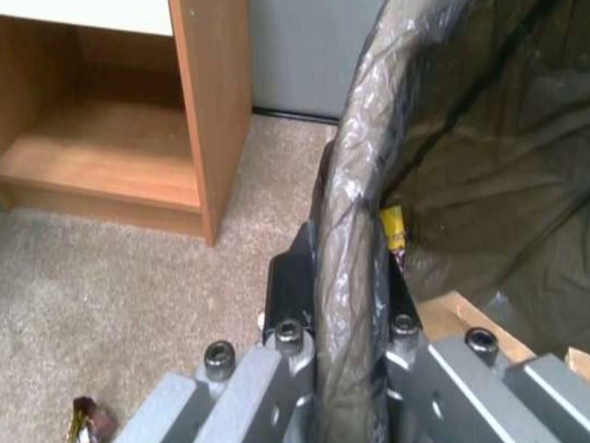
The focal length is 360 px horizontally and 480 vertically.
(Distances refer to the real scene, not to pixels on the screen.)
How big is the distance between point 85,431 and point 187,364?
0.455 feet

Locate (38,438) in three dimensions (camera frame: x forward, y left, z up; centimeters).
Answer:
(45.3, 32.6, -20.7)

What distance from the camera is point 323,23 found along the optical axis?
2.292 ft

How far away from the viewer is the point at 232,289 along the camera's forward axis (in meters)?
0.596

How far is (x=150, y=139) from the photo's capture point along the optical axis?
691mm

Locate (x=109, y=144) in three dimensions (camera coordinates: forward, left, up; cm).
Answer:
(67.5, 34.4, 10.7)

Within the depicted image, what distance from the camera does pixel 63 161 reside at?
64.1cm

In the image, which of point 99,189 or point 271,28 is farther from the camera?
point 271,28

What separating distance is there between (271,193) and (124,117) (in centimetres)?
31.6

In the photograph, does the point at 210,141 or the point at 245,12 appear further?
the point at 245,12

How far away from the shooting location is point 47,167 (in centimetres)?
62.8

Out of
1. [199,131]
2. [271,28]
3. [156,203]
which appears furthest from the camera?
[271,28]

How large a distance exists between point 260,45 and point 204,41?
0.916ft

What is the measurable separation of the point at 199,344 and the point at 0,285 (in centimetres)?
32.8

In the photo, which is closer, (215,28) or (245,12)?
(215,28)

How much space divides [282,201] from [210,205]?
15.3 cm

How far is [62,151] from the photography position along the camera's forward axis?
65.5cm

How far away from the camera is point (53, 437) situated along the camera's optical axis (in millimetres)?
459

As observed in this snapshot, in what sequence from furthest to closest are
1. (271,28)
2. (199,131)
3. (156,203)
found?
1. (271,28)
2. (156,203)
3. (199,131)

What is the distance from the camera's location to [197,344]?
544mm

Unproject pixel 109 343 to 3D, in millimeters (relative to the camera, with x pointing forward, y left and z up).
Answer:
(537, 276, -137)

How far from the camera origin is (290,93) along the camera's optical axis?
2.636 ft

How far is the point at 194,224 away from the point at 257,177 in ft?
0.507
